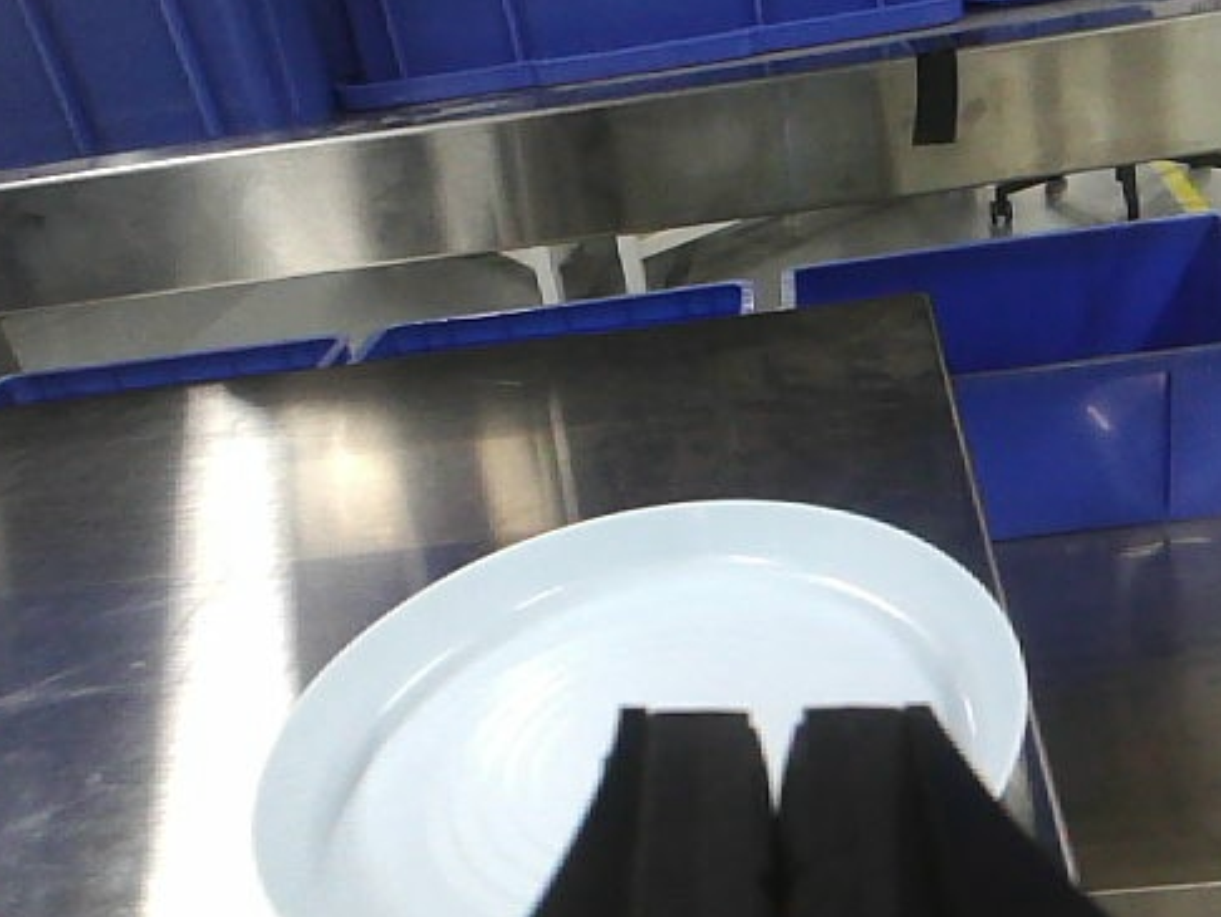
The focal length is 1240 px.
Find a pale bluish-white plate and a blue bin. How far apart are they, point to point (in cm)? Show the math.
Pale bluish-white plate: at (430, 777), depth ≈ 31.9 cm
Blue bin: at (1134, 363), depth ≈ 108.3 cm
Gap across the image ≈ 43.5 cm
Depth gap = 108.3 − 31.9 = 76.4 cm
Total distance = √(gap across the image² + depth gap²) = √(43.5² + 76.4²) = 87.9 cm
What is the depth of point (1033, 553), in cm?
116.7
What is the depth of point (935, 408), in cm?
47.1
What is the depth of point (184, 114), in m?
0.60
